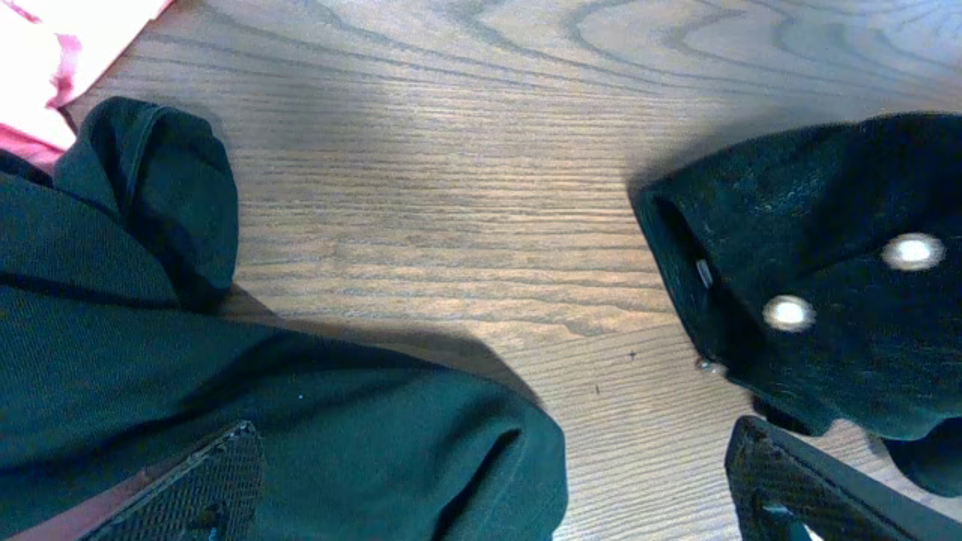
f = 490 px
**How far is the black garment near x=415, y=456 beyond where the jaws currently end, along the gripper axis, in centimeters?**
approx. 10.4 cm

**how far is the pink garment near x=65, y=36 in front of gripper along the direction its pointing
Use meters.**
approx. 0.222 m

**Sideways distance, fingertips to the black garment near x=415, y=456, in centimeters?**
left by 3.3 cm

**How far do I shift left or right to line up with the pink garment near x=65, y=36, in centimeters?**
left by 22.8 cm

